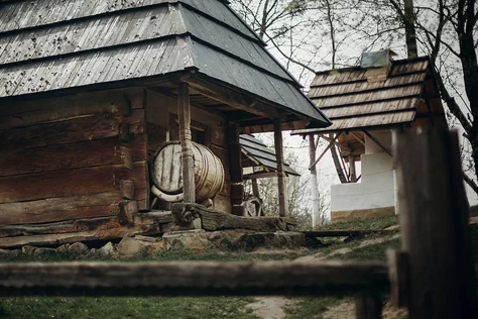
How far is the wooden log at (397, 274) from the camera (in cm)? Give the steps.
Edge pixels: (396, 249), (400, 307)
True span: about 29.4 cm
Span in pixels = sqrt((400 - 396)^2 + (307 - 249)^2) = 58 px
Focal length: about 770 px
Depth = focal length * true span / span in pixels = 770 * 29.4 / 58 = 390.3 cm
